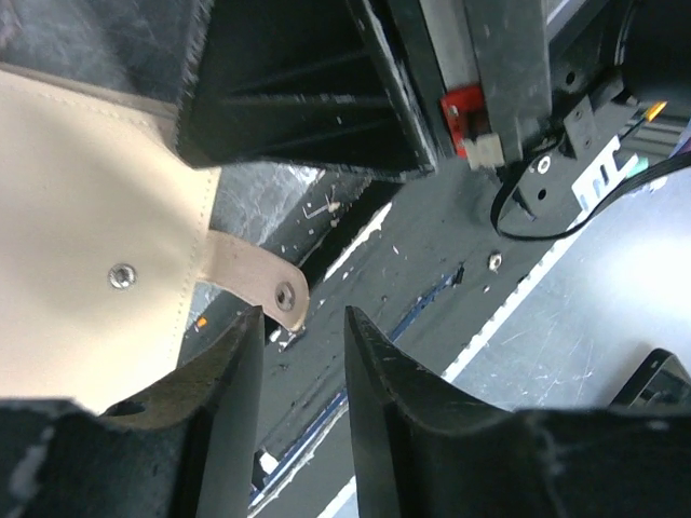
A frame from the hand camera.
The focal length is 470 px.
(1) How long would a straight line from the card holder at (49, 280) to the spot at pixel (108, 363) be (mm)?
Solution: 35 mm
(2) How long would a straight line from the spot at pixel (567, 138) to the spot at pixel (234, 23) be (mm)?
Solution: 195 mm
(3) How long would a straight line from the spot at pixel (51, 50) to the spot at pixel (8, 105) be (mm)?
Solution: 23 mm
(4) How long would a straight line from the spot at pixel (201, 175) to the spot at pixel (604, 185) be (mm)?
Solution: 242 mm
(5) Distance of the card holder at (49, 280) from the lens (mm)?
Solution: 134 mm
